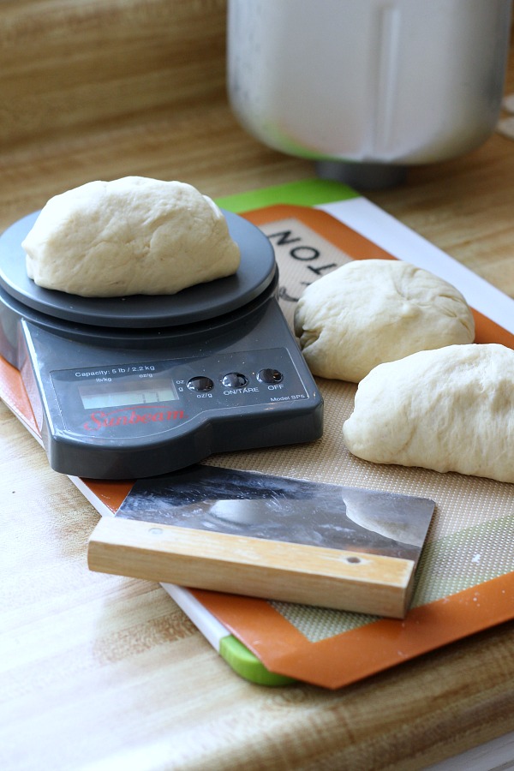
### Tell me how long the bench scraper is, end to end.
15.0 cm.

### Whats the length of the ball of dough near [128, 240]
11.1 cm.

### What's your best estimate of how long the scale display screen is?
4.8 cm.

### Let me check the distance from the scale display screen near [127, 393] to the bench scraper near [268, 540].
12.0 cm.

